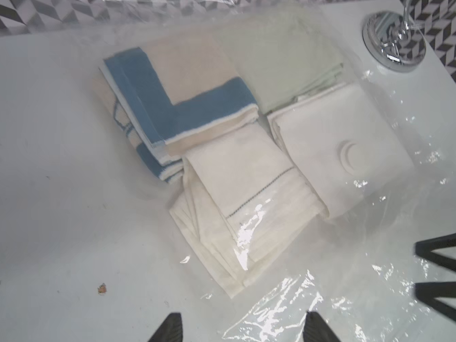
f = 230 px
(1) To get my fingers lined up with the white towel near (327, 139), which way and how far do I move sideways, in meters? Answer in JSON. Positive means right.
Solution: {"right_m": 0.177}
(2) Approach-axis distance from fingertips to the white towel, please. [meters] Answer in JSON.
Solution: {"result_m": 0.312}
